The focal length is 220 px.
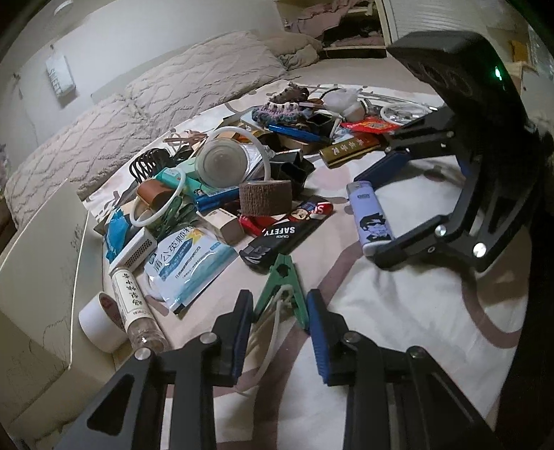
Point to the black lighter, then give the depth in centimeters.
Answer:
[287,233], 15.5 centimeters

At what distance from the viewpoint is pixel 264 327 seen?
0.118 meters

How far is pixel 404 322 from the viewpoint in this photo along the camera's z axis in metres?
0.094

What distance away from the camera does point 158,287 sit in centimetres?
15.5

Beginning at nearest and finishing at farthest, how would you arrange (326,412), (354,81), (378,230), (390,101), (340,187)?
(326,412)
(378,230)
(340,187)
(390,101)
(354,81)

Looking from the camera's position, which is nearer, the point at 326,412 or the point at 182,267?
the point at 326,412

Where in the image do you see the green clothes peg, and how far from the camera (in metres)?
(279, 282), 0.125 metres

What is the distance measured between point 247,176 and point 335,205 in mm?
99

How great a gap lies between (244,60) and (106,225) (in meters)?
0.905

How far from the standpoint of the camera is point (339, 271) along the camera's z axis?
0.131 meters

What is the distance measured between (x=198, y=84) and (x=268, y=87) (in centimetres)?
33.1

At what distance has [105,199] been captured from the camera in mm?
377

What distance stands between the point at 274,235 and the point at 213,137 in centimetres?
12.1

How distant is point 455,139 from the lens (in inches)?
4.67

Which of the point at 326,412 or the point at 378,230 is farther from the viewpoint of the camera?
the point at 378,230

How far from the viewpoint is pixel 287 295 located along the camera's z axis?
125 millimetres

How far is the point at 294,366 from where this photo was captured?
0.315 feet

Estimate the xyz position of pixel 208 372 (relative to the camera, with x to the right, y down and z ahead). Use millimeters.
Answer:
(-24, 50, 61)

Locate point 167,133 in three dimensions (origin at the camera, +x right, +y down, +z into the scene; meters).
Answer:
(-0.271, -0.233, 0.472)
